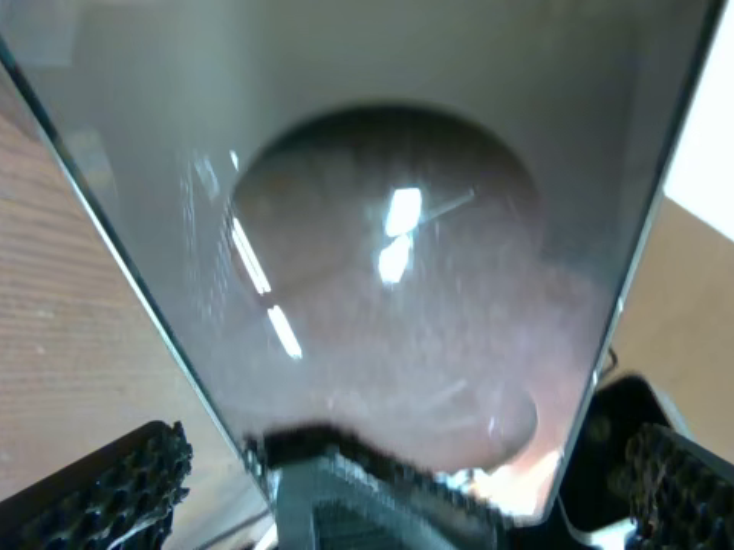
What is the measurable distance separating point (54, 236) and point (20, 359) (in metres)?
0.052

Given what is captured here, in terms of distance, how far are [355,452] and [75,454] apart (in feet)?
0.586

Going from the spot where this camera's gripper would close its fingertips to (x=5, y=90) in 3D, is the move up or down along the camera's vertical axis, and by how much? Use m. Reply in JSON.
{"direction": "up", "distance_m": 0.074}

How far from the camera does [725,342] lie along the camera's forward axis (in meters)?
0.715

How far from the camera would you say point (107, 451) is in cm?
8.0

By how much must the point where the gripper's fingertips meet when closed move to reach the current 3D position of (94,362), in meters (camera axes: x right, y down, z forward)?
(-0.109, -0.001, 0.100)

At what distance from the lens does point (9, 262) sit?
0.470 ft

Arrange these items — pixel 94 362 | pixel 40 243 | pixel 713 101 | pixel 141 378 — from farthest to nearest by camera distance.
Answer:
pixel 713 101 > pixel 141 378 > pixel 94 362 > pixel 40 243

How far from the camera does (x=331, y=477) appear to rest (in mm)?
109

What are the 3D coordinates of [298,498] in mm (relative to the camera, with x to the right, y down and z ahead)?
(-15, 51, 114)

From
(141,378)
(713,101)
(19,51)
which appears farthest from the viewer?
(713,101)

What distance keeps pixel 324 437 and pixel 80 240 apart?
0.323ft

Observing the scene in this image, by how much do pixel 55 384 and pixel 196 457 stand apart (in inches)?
6.10

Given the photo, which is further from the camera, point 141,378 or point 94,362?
point 141,378

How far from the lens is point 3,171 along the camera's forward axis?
12.5cm

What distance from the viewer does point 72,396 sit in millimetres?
200

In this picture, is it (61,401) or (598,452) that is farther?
(61,401)

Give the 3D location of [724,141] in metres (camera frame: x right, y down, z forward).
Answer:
(0.432, -0.162, 0.561)

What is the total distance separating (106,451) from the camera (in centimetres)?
8.0

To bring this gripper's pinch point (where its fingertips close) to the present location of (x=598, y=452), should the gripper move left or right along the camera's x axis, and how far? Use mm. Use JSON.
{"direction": "right", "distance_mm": 67}

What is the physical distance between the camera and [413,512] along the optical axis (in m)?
0.117

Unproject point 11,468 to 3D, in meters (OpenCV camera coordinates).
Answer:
(-0.139, 0.076, 0.207)

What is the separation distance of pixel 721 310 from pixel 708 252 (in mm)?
95

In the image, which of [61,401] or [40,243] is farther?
[61,401]

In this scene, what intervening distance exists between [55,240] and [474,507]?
140 millimetres

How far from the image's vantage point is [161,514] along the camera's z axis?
93mm

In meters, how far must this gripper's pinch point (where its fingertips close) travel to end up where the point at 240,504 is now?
0.431
